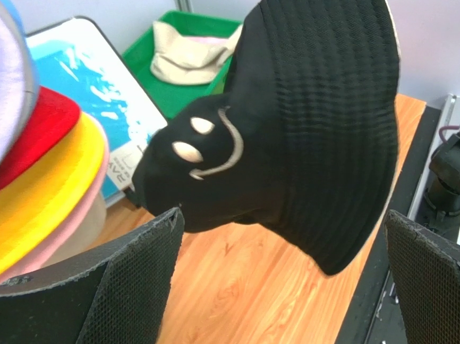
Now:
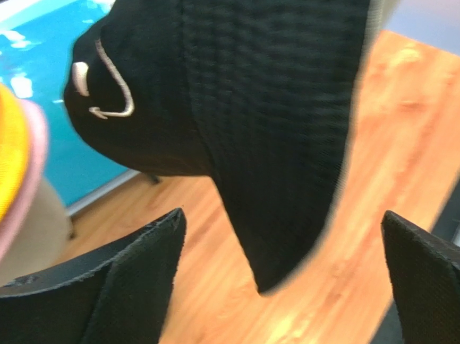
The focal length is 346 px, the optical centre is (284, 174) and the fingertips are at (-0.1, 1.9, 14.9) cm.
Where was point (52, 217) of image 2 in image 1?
[95, 217]
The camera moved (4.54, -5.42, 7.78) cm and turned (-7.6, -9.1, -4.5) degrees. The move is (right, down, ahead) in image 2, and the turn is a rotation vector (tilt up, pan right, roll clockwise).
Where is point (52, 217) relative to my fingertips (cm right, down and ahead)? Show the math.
Match in image 1: (95, 217)
Lens distortion: small
Corrected for the turn = (95, 217) rotated by (7.6, 9.1, 4.5) degrees = (161, 158)
Shift in x = 161 - 52 = 109 px
Pixels from centre = 161 - 284 = -123 px
Depth = (focal length * move right - pixels from centre * move ahead) / shift = (346 * 4.54 - (-123) * 7.78) / 109 = (1570.84 - (-956.94)) / 109 = 2527.78 / 109 = 23.2 cm
Right of the camera: about -15.8 cm
Down from the camera: about 2.9 cm
Offset = (right, down, depth) - fingertips = (-15.8, 2.9, 23.2) - (-0.1, 1.9, 14.9) = (-15.7, 1.0, 8.3) cm
Between the fingers? no
